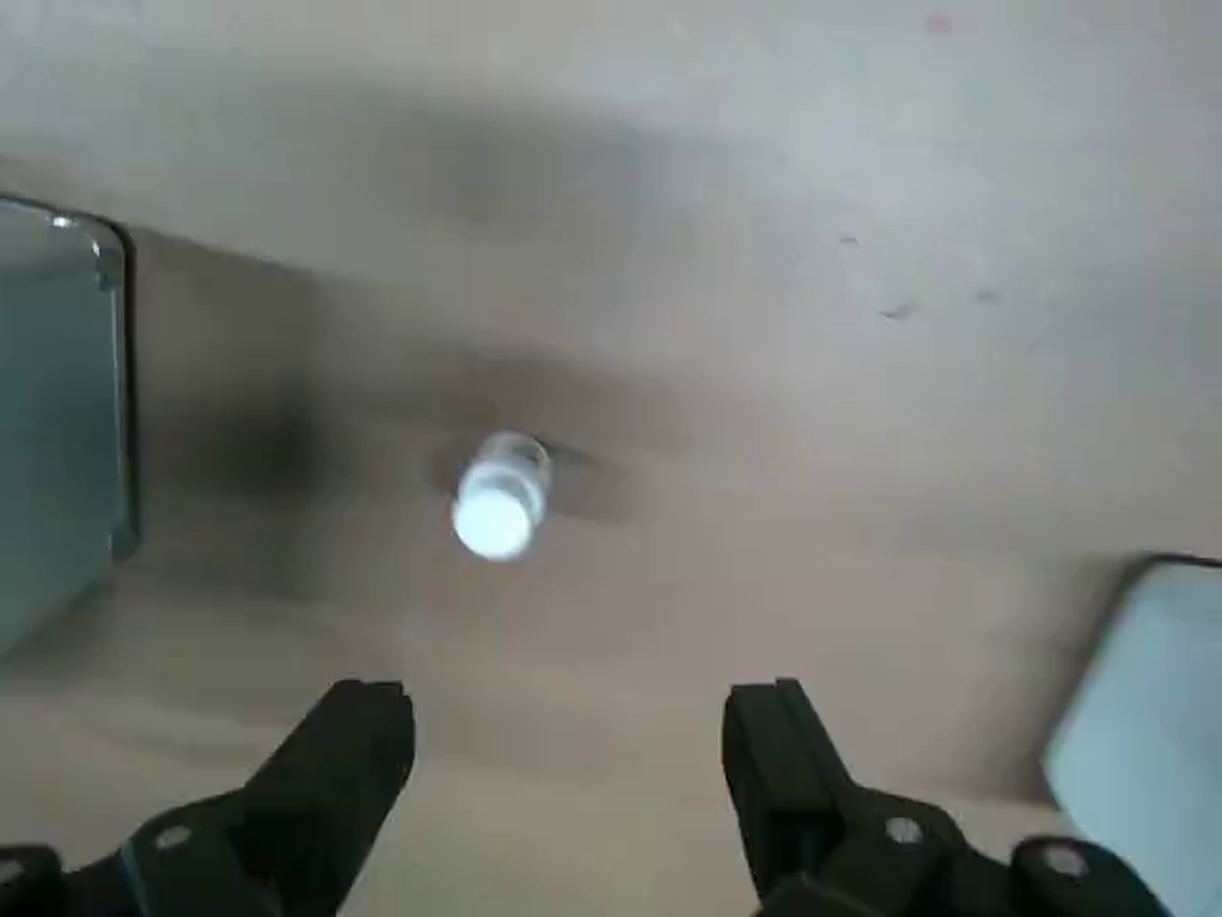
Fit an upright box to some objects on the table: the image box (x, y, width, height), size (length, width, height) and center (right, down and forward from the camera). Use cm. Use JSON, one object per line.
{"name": "white bottle", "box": [453, 432, 99, 130], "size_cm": [3.5, 3.3, 5.8], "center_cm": [-4.3, 1.2, 31.1]}

